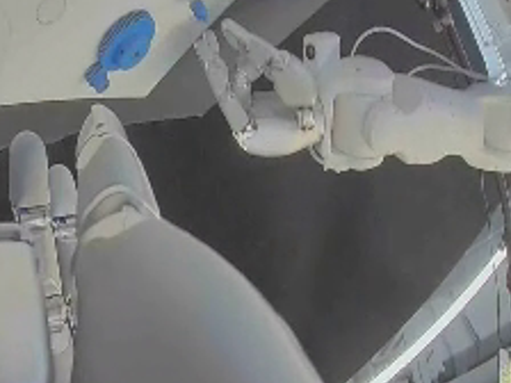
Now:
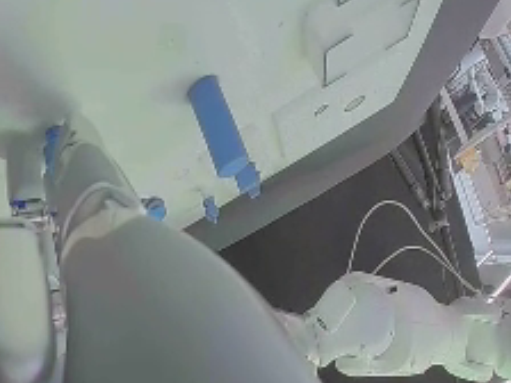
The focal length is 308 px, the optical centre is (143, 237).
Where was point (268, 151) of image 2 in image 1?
out of view
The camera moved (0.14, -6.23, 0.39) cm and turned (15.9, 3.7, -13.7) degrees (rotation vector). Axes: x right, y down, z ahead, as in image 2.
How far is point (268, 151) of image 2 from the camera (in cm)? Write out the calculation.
Same point in image 1: out of view, so can't triangulate
Depth by eye ≈ 27.1 cm
